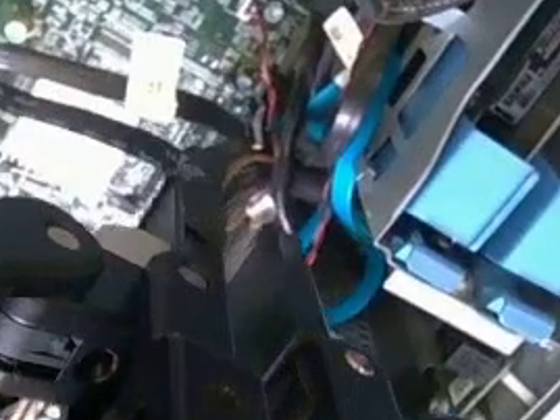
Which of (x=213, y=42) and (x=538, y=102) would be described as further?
(x=213, y=42)

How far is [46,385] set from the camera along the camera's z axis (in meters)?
0.10

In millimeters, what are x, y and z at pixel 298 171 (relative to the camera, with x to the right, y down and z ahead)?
(6, -13, 279)

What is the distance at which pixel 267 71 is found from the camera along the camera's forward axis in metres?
0.33

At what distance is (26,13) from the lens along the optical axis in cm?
32.1

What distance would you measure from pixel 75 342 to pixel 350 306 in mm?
200

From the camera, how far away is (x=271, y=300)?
0.449 ft

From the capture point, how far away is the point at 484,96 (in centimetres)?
21.6

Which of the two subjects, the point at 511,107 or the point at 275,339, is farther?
the point at 511,107

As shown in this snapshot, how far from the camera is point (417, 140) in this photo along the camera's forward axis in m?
0.23

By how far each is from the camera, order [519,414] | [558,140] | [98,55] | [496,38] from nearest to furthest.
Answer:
[496,38] < [519,414] < [558,140] < [98,55]

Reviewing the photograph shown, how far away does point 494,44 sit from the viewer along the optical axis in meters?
0.21

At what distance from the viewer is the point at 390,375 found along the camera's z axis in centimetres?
28.6

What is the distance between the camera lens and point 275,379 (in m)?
0.12

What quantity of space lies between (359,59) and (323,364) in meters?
0.13

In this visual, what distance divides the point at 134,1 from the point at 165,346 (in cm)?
25.1

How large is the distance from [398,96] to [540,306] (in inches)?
3.05

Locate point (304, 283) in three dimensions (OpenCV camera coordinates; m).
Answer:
(0.004, 0.013, 0.139)

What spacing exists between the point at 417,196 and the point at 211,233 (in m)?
0.10

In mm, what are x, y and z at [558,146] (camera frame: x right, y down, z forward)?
(96, -21, 297)

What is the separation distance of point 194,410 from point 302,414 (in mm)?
32

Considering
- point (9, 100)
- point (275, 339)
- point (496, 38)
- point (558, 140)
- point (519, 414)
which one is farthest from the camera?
point (558, 140)

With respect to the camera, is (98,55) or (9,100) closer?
(9,100)
